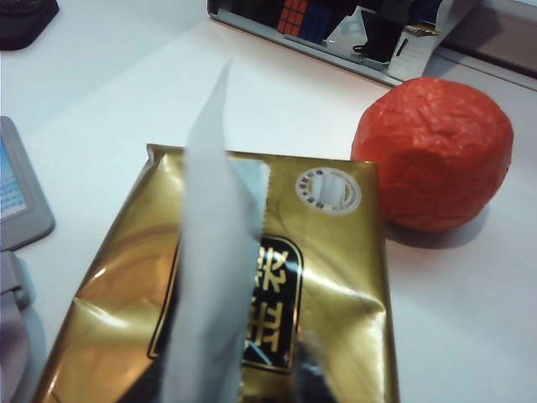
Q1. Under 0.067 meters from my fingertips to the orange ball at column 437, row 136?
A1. No.

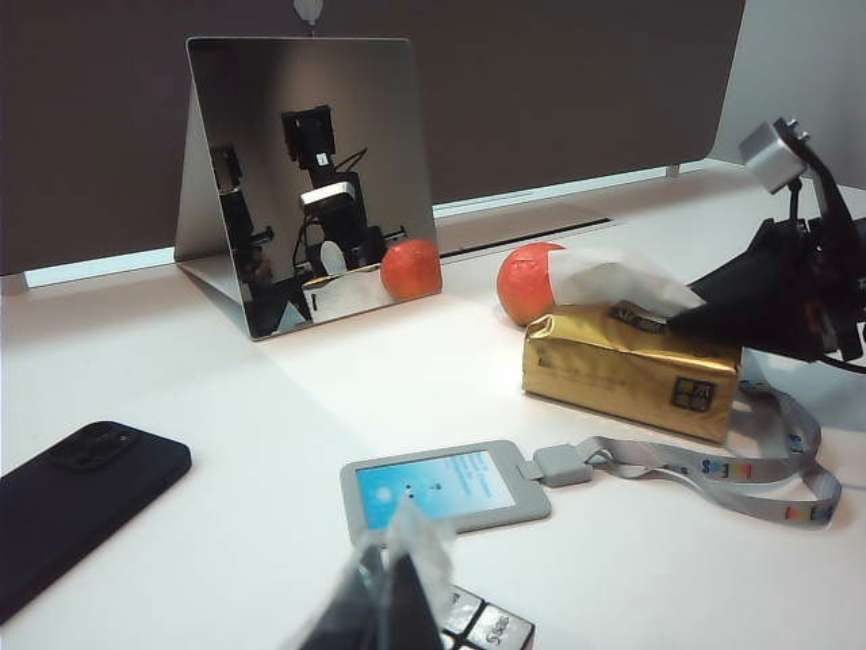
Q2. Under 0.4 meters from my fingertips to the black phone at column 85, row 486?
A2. Yes.

